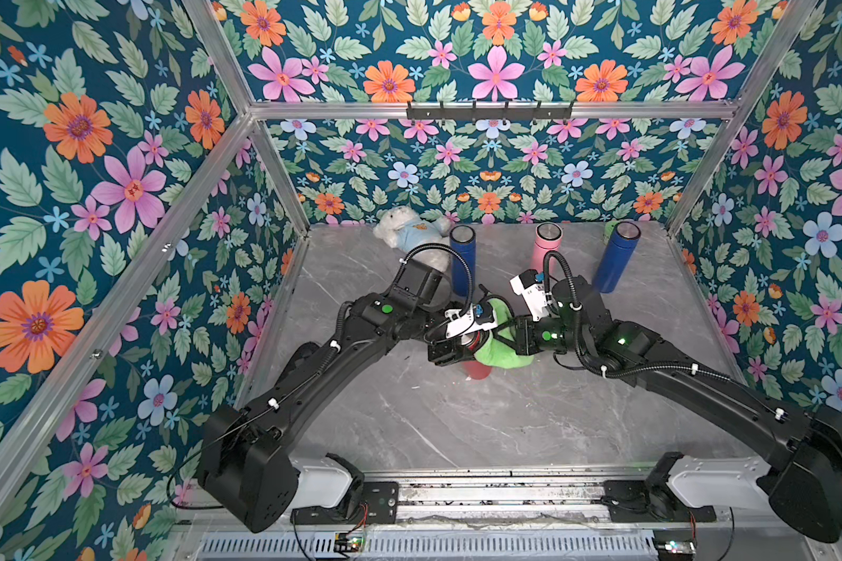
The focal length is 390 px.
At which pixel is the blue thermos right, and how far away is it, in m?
(616, 256), 0.965 m
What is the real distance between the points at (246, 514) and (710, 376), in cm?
56.2
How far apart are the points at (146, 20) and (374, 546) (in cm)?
102.5
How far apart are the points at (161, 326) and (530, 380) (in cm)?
75.9
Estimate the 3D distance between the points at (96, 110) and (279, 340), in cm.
59.6
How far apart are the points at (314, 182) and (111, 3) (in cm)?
56.0
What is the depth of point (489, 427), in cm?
84.9
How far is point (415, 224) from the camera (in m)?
1.11
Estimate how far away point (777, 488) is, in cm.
43.3
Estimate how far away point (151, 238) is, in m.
0.67
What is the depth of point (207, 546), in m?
0.71
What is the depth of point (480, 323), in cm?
66.1
